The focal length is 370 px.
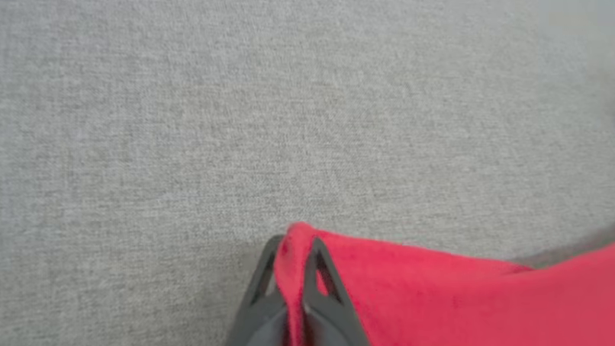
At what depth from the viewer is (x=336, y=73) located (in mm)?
185

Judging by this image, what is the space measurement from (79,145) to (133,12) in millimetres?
68

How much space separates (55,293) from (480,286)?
14.9 centimetres

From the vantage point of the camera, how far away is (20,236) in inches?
4.26

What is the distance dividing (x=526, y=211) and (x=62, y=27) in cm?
22.0

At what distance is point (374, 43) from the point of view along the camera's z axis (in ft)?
0.674

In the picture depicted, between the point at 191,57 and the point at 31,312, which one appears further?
the point at 191,57

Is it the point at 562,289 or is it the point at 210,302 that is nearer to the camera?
the point at 210,302

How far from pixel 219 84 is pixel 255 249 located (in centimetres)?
7.2

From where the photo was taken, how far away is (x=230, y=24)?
178mm

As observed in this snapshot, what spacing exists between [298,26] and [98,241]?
0.136 metres

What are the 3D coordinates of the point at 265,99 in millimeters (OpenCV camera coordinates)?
(-18, -31, 162)

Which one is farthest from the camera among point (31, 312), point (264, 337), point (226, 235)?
point (226, 235)

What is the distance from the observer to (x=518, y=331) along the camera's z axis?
0.141 m

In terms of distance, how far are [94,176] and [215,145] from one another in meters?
0.043

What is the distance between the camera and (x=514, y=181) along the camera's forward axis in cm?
19.1

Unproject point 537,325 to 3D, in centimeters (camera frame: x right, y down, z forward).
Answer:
(9.4, 6.2, 14.4)

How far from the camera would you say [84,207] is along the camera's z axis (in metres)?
0.118

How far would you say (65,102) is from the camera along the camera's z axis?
0.437 ft

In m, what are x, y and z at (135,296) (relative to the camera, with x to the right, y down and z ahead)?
(-0.053, 0.038, 0.111)

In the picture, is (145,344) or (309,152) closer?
(145,344)

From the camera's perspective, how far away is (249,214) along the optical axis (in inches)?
5.32

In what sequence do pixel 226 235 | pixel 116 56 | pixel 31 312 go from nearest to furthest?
pixel 31 312 < pixel 226 235 < pixel 116 56
